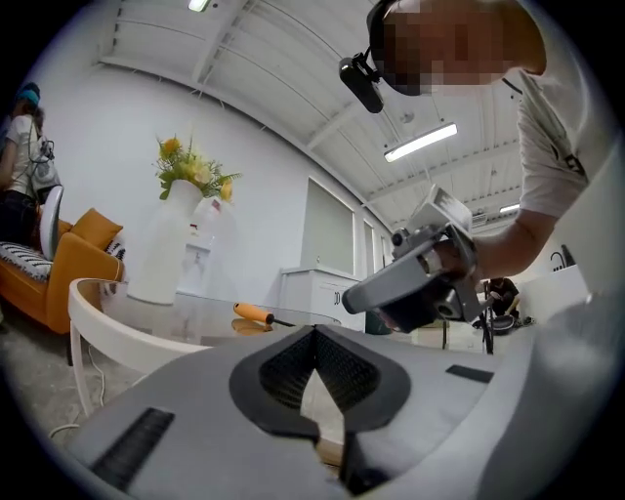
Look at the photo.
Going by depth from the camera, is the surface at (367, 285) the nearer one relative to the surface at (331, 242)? yes
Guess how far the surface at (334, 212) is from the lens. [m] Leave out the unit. 2.74
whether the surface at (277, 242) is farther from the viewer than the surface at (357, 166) no
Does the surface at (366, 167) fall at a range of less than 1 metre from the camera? no
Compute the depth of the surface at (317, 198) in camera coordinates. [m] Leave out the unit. 2.46
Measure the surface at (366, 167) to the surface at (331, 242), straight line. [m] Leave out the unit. 1.69
